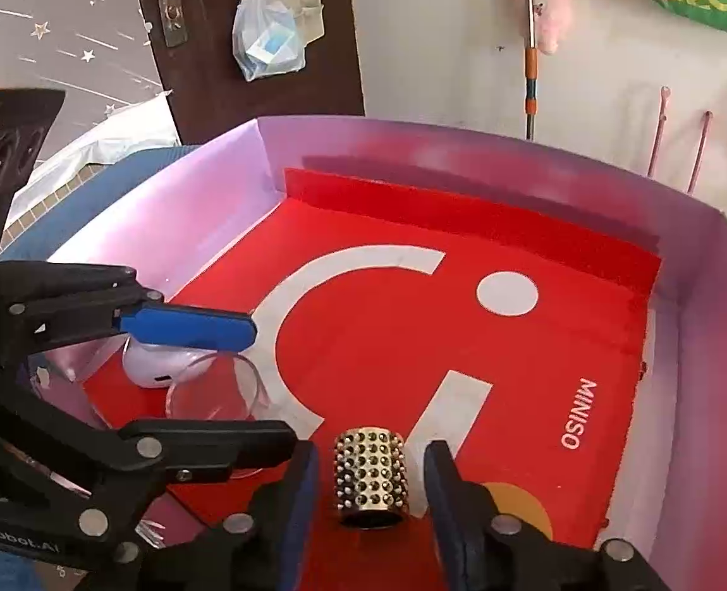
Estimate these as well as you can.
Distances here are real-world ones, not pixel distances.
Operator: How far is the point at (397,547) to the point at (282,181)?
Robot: Around 26.3 centimeters.
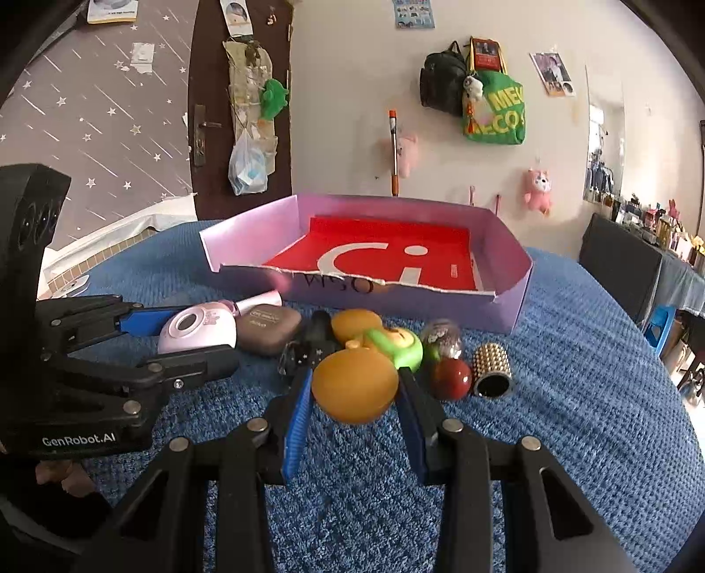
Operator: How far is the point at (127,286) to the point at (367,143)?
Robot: Around 135.3 centimeters.
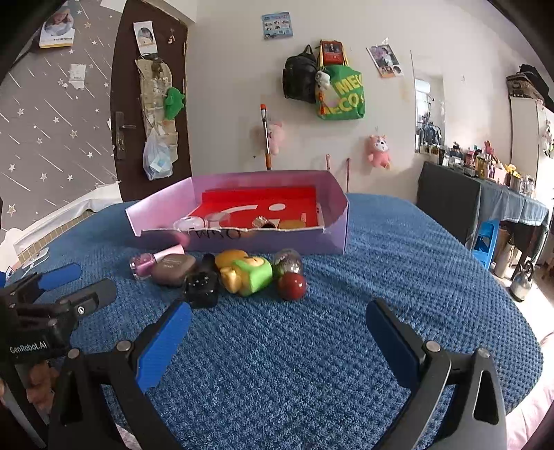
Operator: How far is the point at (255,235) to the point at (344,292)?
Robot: Around 11.8 centimeters.
